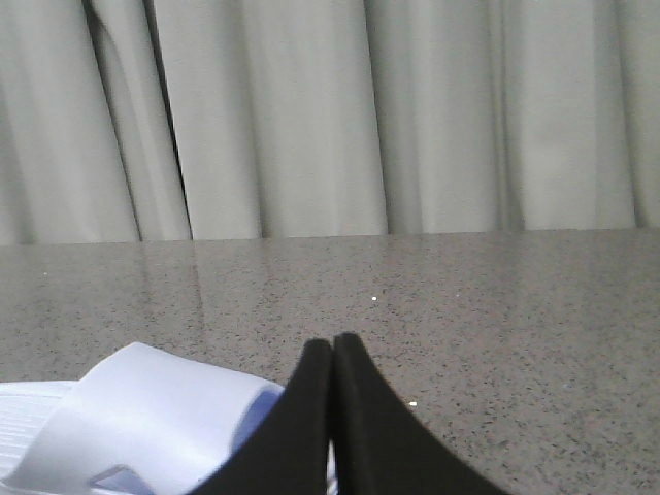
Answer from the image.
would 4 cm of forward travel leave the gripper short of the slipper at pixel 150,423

yes

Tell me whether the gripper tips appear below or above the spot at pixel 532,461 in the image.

above

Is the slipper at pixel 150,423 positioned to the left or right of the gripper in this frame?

left

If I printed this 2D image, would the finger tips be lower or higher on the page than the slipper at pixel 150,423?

higher

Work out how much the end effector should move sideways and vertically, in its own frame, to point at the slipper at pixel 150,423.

left: 7.8 cm and down: 8.0 cm

